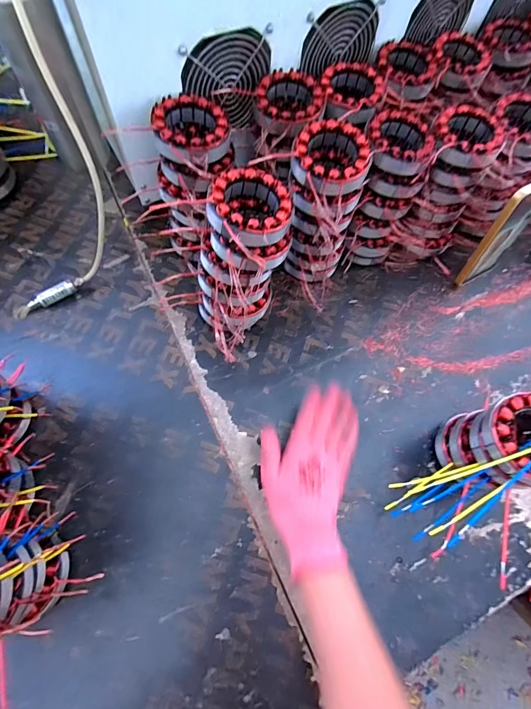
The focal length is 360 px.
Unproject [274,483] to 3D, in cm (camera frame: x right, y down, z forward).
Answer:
(0.9, 13.8, 39.0)

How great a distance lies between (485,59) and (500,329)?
37.5cm

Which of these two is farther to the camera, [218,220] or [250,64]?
[250,64]

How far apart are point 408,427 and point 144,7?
53.2 cm

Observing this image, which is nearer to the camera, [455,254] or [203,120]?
[203,120]

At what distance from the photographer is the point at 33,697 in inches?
13.63

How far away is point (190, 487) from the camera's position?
0.423 meters

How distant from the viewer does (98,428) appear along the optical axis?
1.452ft

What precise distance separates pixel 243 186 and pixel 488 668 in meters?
1.123

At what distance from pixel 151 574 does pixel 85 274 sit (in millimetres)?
387

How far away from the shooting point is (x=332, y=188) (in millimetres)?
386

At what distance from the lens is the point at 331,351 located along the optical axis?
1.680ft

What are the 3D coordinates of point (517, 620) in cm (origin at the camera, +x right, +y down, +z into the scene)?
(59.5, 62.5, 85.8)

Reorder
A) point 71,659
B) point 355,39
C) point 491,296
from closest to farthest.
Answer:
point 71,659, point 355,39, point 491,296

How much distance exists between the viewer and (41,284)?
1.681ft

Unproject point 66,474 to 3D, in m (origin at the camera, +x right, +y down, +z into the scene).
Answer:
(-0.231, 0.139, 0.423)

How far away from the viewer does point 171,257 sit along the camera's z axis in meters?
0.542

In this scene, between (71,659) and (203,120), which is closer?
(71,659)

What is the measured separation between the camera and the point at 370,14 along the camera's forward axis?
1.480ft

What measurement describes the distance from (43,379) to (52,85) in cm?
31.8

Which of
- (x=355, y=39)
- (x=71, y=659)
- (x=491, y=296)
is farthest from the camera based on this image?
(x=491, y=296)

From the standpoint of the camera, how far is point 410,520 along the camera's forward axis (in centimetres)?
42.9

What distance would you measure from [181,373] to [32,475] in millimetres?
199
